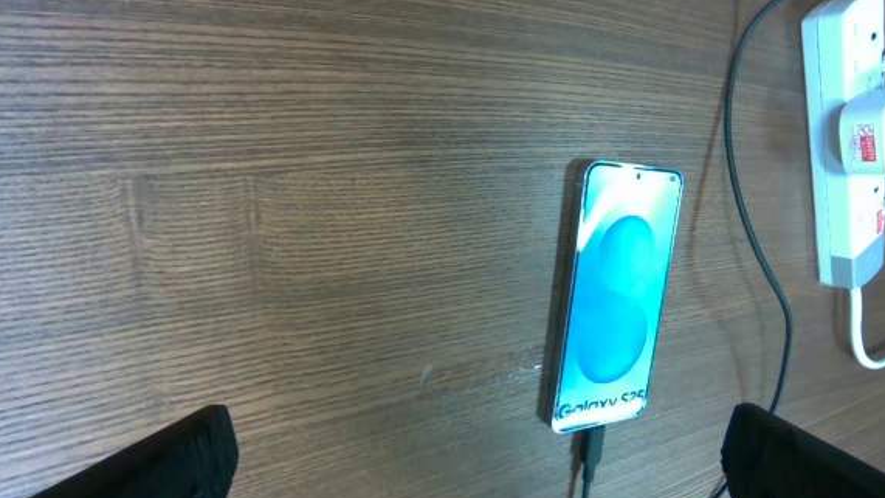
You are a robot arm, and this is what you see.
[INFO] L/R of the phone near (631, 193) w.r.t. gripper: Right.
[INFO] remaining end effector advance to the phone: 179 mm.
